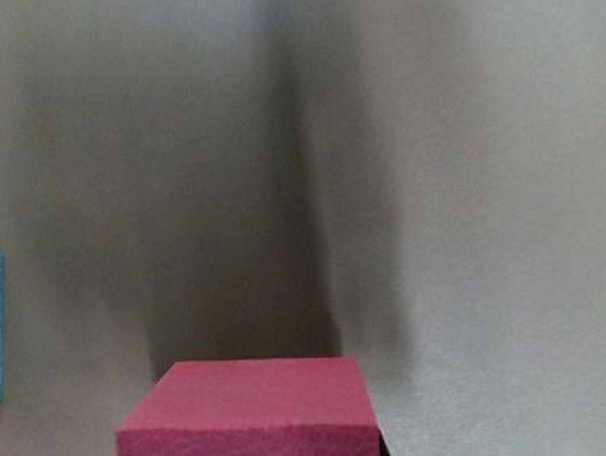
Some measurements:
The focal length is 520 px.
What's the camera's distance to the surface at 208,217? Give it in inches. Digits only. 8
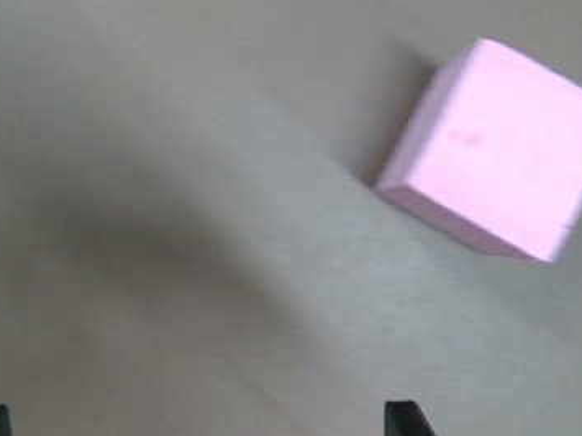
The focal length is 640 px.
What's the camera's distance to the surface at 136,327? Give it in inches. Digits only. 11
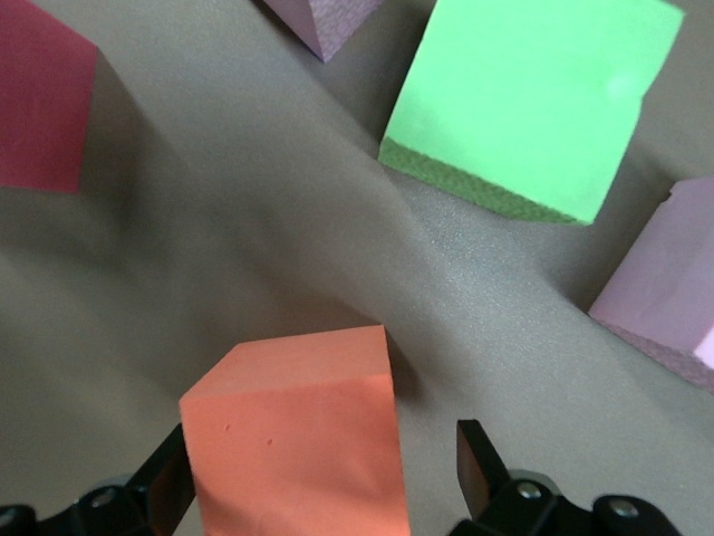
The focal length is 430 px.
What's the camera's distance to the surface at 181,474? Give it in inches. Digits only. 5
